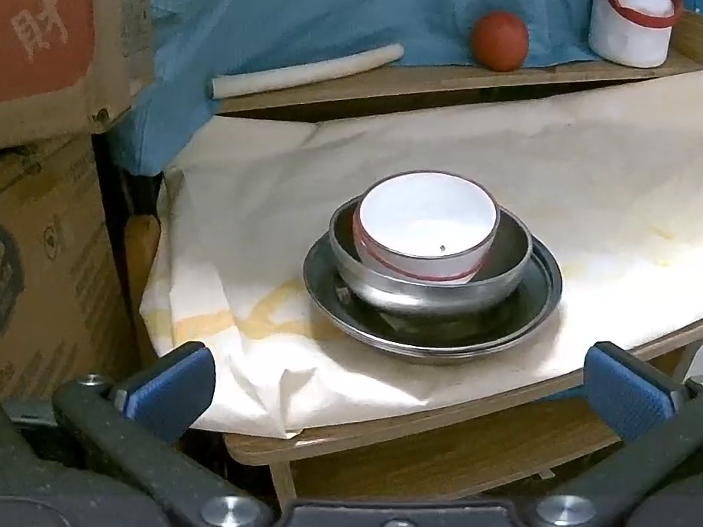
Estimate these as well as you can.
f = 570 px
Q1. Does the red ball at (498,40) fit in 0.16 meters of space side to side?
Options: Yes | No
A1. Yes

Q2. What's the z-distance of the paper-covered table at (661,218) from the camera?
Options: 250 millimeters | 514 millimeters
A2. 514 millimeters

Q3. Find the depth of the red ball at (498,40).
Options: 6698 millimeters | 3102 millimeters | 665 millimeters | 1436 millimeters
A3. 665 millimeters

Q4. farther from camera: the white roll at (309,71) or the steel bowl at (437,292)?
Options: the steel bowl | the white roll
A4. the white roll

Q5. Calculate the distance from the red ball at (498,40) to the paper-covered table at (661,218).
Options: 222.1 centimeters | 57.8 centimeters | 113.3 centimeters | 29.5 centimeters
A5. 29.5 centimeters

